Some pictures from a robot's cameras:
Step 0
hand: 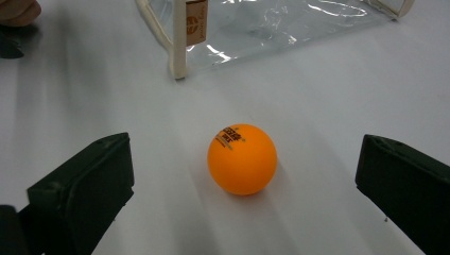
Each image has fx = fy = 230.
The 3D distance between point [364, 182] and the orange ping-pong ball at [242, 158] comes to 5.3cm.
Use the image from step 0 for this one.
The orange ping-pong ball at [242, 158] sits 11.5cm from the camera.
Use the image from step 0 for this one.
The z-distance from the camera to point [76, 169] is 6.0cm.
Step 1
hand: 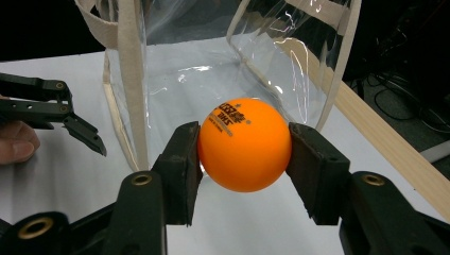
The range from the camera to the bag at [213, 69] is 40.7cm.
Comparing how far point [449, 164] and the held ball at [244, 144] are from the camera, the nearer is the held ball at [244, 144].
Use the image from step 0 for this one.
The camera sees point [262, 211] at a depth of 13.7cm.
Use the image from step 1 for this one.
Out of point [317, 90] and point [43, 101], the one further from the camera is point [317, 90].
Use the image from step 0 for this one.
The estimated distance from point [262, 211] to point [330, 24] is 20.7cm.
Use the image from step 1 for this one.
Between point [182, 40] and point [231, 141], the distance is 41.2cm.
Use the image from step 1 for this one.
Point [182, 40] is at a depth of 43.7cm.
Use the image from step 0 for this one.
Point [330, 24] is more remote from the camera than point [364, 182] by 15.3cm.
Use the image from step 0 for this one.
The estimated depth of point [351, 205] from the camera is 14.1cm.
